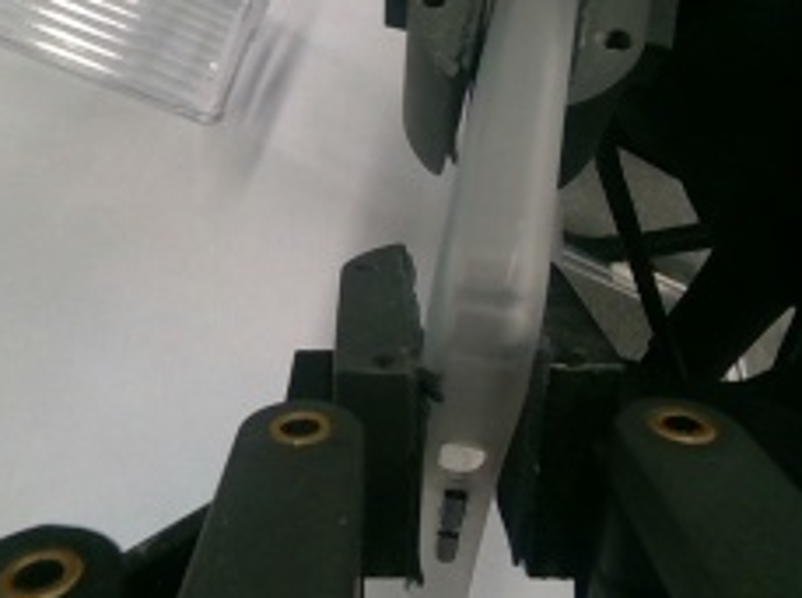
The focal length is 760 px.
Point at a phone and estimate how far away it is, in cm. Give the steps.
Position in the image: (481, 316)
Edge pixels: (433, 293), (540, 313)
Size in pixels = √((540 − 433)² + (313 − 293)²) = 109 px
True size ≈ 1.1 cm
Depth = focal length × true size / size in pixels = 760 × 1.1 / 109 = 7.7 cm
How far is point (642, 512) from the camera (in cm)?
6.4
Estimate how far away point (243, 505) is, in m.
0.062
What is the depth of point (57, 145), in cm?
27.5
